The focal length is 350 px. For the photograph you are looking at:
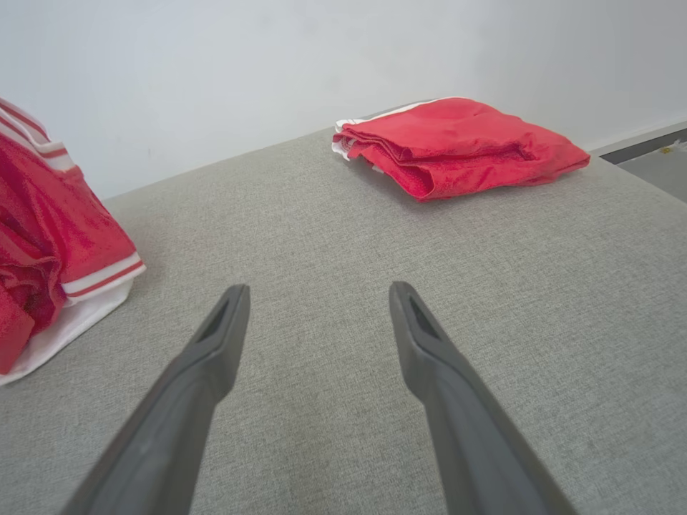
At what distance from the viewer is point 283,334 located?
21.0cm

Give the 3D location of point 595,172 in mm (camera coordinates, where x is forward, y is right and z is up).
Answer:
(299, 212, 71)

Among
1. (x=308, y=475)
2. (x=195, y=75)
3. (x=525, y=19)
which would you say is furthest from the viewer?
(x=525, y=19)

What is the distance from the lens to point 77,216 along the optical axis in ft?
0.69

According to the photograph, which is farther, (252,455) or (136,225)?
(136,225)

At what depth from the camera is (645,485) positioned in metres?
0.13

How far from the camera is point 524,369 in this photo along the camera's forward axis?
17.6cm

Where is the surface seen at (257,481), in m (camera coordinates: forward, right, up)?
(0.154, -0.040, -0.105)

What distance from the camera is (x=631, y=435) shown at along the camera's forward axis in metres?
0.15

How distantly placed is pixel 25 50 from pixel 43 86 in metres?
0.05

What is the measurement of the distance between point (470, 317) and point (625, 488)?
100mm

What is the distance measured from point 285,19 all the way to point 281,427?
1.902 feet

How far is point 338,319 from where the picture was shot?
0.695 ft

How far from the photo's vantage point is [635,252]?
22.2 cm

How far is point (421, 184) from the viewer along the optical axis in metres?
0.27

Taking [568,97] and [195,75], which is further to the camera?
[568,97]

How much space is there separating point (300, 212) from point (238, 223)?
0.182ft

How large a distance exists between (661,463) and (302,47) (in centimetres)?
62.9

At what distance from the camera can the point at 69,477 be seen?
0.17 meters

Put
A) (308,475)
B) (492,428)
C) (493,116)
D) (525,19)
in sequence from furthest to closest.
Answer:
(525,19) > (493,116) > (308,475) > (492,428)

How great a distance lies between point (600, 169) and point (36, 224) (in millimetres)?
421

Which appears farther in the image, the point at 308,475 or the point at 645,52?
the point at 645,52

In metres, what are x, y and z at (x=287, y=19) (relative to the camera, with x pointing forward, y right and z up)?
(0.540, -0.084, 0.357)
